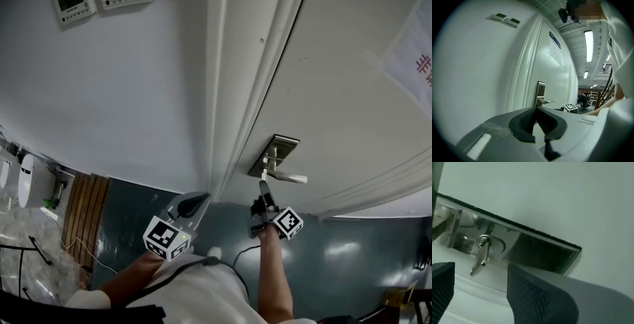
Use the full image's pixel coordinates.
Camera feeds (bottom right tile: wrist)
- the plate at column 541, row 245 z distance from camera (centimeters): 16.6
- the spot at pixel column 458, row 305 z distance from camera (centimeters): 19.5
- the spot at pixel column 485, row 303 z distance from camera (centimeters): 20.9
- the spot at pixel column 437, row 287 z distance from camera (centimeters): 6.2
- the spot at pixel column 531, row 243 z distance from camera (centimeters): 16.1
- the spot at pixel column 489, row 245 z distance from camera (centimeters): 14.8
